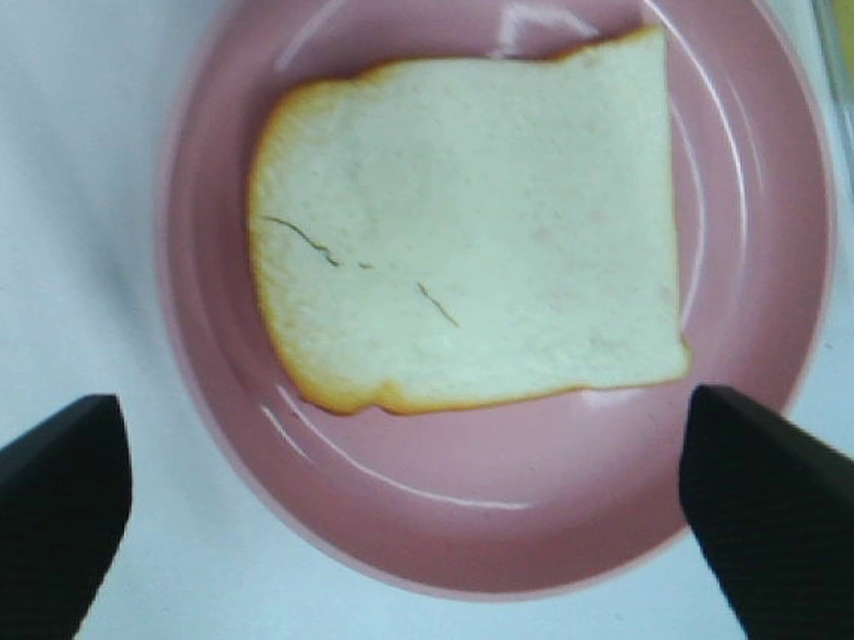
> How far am I from the plate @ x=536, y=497, measured at the fingertips, in cm? Just the number.
14.3
